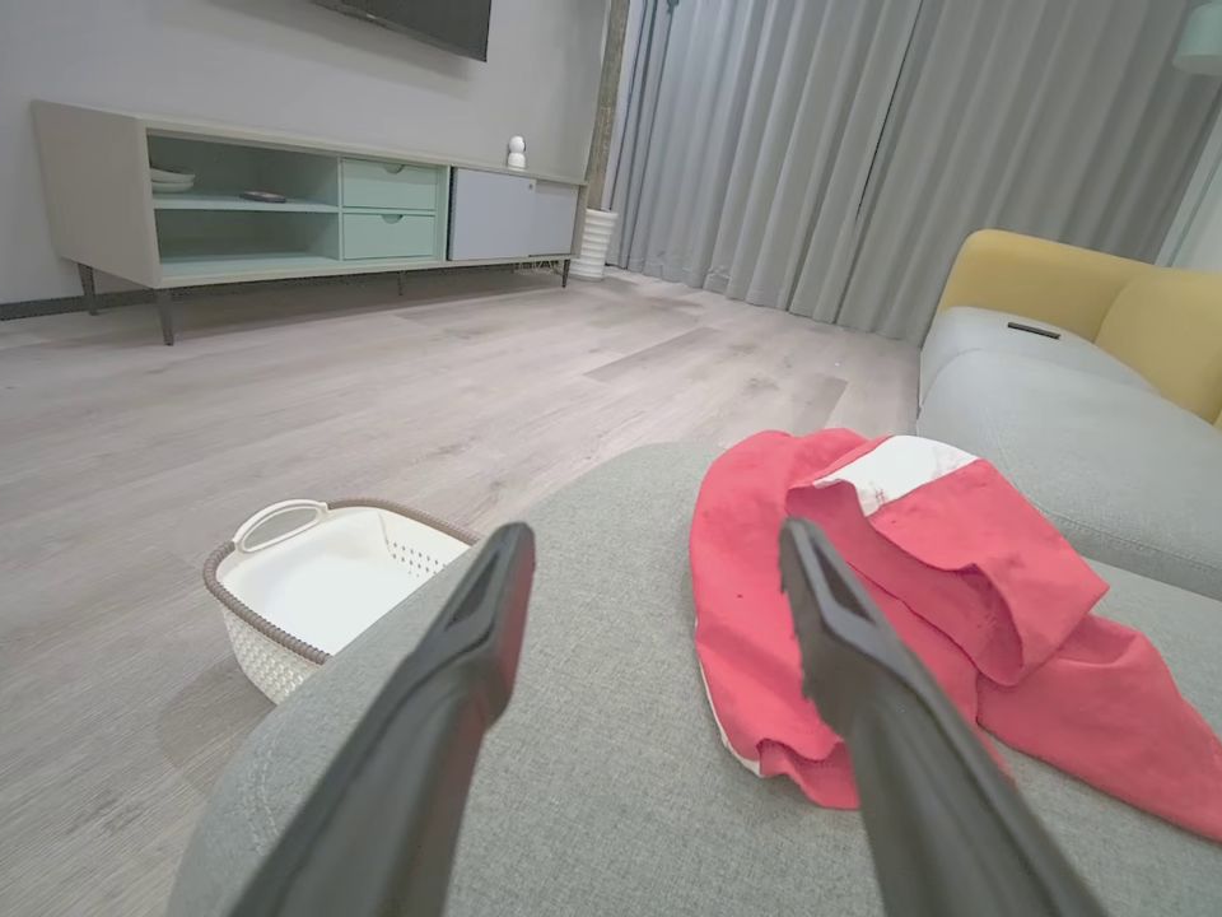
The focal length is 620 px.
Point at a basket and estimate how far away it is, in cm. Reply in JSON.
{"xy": [321, 564], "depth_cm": 77.0}
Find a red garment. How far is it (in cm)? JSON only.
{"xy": [983, 587], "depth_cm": 28.1}
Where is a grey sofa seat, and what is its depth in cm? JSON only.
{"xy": [626, 823], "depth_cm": 23.4}
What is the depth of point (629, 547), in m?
0.401
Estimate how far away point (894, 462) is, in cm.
35.0
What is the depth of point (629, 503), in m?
0.461
